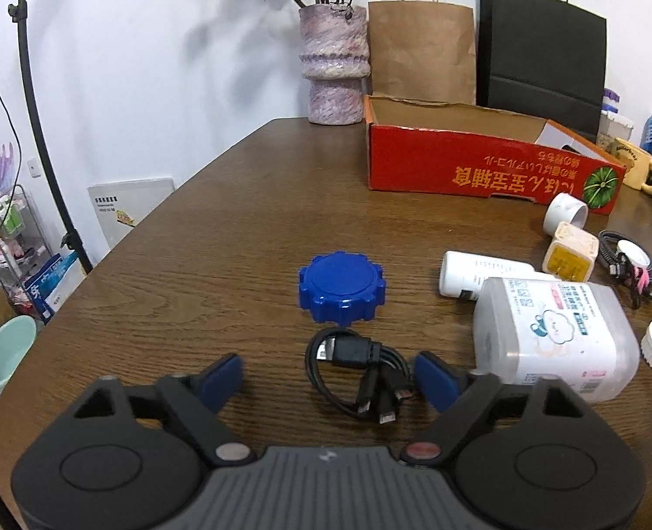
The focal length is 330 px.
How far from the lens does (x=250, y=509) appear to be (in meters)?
0.041

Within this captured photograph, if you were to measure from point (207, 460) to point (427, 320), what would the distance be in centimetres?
15.1

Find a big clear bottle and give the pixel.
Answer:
(553, 334)

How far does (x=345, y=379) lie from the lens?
15.3cm

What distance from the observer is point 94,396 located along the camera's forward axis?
0.232 ft

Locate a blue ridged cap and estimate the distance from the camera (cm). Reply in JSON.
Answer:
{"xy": [340, 287], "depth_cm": 18.0}

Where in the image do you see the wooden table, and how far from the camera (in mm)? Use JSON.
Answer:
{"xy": [209, 256], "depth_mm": 243}

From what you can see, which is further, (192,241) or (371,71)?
(371,71)

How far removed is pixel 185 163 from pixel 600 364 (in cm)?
91.6

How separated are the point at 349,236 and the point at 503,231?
5.49 inches

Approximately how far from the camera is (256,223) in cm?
28.1

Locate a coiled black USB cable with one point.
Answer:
(356,350)

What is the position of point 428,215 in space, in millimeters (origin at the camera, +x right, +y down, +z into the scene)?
(91, -45, 280)

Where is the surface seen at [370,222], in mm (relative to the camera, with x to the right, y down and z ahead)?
(37, -36, 271)

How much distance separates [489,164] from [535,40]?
37.1 centimetres

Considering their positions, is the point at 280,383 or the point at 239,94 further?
the point at 239,94

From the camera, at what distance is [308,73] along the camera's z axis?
507mm

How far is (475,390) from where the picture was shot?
0.084 metres

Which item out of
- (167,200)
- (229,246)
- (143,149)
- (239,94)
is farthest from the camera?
(143,149)

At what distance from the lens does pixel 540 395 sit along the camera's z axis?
0.243ft

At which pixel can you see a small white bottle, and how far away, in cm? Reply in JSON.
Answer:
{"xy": [474, 275], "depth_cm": 17.4}

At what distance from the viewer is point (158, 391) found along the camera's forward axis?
8.1 centimetres
